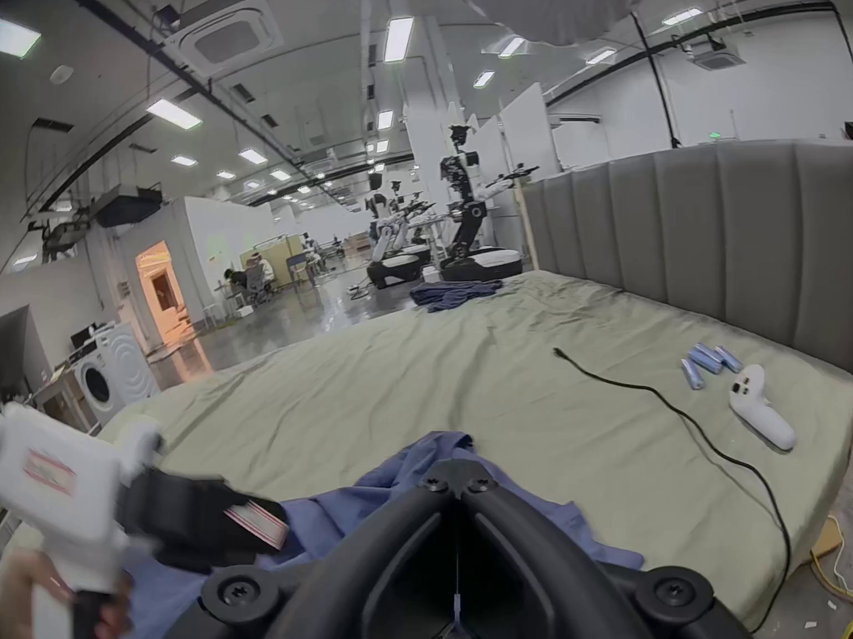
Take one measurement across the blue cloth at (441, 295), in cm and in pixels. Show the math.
Real size ≈ 28.9 cm
Edge pixels: (412, 298), (494, 292)
Size in the image = √((494 − 412)² + (298 − 292)²) = 82 px
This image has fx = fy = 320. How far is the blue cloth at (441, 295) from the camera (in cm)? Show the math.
Depth = focal length × real size ÷ size in the image = 320 × 28.9 ÷ 82 = 112.8 cm
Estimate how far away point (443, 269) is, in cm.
272.6
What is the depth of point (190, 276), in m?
5.22
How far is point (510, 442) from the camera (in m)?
0.38
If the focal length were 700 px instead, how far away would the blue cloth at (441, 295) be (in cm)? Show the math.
Depth = focal length × real size ÷ size in the image = 700 × 28.9 ÷ 82 = 246.7 cm
